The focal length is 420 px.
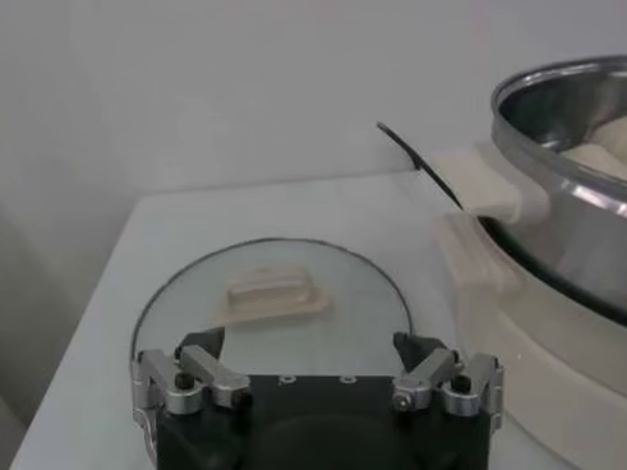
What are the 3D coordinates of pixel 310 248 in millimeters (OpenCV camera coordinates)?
(-4, 17, 521)

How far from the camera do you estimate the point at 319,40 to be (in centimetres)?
55.9

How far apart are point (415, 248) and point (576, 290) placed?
27.5cm

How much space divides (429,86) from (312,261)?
0.318m

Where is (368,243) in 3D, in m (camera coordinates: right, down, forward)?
(0.068, 0.010, 0.532)

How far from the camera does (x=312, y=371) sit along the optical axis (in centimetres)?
37.8

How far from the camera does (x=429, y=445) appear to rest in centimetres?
13.3

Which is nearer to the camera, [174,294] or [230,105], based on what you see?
[174,294]

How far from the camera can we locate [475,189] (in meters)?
0.266

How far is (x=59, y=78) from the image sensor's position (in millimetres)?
541

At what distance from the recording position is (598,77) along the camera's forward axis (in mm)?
371

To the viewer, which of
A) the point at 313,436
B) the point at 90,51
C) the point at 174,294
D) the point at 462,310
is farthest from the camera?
the point at 90,51

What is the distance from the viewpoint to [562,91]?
0.370 meters

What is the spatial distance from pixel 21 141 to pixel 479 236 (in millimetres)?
618

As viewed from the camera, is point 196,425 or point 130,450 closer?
point 196,425

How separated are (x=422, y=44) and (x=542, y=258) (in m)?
0.416

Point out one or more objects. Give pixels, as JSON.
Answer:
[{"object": "flat glass lid", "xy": [273, 300]}]

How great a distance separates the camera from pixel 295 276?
40.4cm
